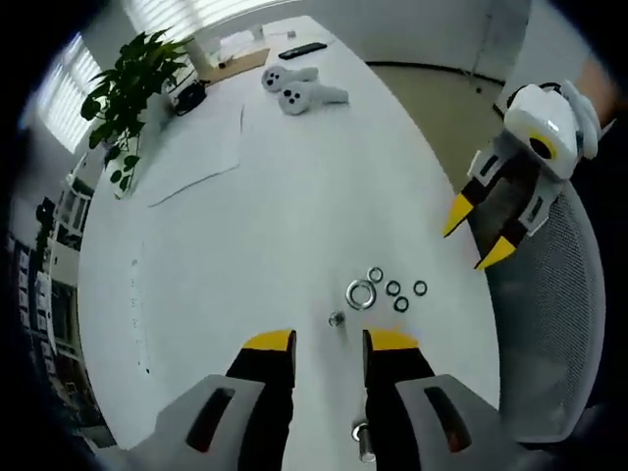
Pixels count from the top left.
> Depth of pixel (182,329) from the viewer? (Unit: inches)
Estimated at 9.6 in.
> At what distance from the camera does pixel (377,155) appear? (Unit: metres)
It's roughly 0.296 m from the lens.
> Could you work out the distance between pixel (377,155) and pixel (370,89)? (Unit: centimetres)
Estimated: 20.1 cm.
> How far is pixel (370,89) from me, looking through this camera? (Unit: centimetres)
Depth: 35.6 cm.
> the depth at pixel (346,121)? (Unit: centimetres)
Depth: 32.7 cm.
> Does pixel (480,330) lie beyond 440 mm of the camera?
no
